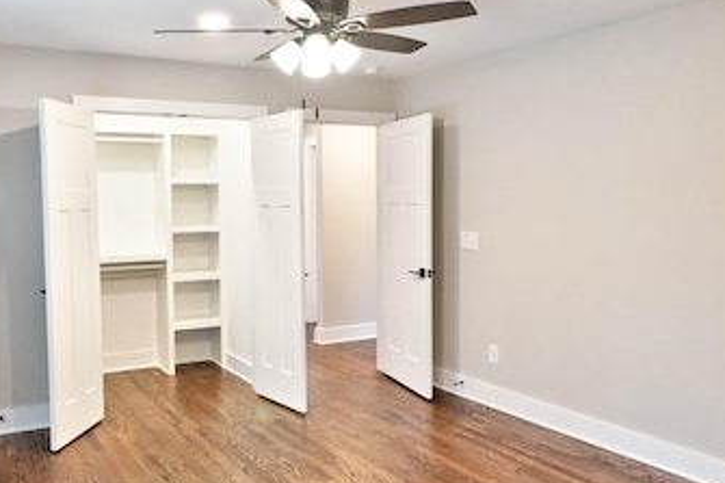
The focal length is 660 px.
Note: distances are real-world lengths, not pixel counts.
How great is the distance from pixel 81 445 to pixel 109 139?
2652 mm

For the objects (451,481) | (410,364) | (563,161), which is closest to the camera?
(451,481)

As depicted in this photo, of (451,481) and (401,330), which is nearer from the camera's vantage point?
(451,481)

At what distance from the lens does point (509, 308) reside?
476 cm

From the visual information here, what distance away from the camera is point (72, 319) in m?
3.98

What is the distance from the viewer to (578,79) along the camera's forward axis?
4222mm

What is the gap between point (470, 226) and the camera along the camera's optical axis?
5027 mm

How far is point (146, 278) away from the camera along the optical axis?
577 centimetres

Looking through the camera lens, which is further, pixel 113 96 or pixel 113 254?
pixel 113 254

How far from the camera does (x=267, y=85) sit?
16.6 feet

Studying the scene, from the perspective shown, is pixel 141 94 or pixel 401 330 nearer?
pixel 141 94

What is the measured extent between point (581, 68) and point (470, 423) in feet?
7.87

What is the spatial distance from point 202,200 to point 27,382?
238cm

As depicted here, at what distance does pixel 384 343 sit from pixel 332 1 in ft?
11.2

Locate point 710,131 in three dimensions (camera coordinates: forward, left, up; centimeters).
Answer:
(362, -178, 58)

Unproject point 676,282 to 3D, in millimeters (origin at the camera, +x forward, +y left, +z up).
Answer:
(3808, -1690, -221)

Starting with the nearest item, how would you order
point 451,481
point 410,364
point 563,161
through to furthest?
point 451,481 < point 563,161 < point 410,364

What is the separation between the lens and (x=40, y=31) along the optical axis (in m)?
3.72

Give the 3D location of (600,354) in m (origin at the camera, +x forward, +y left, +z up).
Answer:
(4.21, -1.43, -0.68)

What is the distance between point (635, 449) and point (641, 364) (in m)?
0.50

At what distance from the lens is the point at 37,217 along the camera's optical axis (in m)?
4.17

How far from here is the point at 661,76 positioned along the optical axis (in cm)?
381

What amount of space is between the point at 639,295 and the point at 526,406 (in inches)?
45.7
